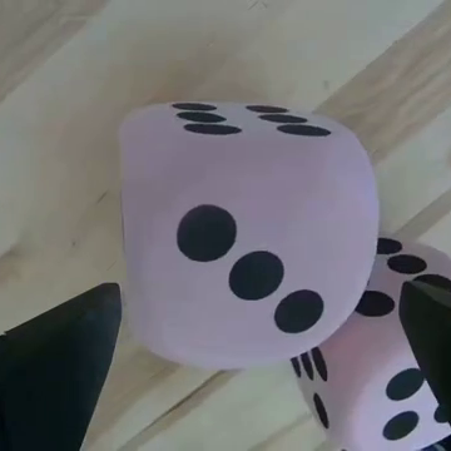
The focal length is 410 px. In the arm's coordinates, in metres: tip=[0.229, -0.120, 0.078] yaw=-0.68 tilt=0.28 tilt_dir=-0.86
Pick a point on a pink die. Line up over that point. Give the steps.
Pink die: at (249, 193)
Going straight down, the gripper lands at: (251, 277)
Offset right in the image ≈ -0.001 m
Offset up in the image ≈ 0.027 m
Image right, in the arm's axes = (cos(yaw), sin(yaw)) = (cos(-0.68), sin(-0.68)) = (0.778, -0.629)
Image up, in the arm's axes = (-sin(yaw), cos(yaw)) = (0.629, 0.778)
Move = offset right * image right + offset up * image up = -0.001 * (0.778, -0.629) + 0.027 * (0.629, 0.778) = (0.016, 0.022) m
Target = tip + move = (0.229, -0.120) + (0.016, 0.022) = (0.245, -0.098) m
Distance to move = sqrt(0.016^2 + 0.022^2) = 0.027 m
Lined up to begin with (within 0.02 m)? 0.027 >= 0.02, so no
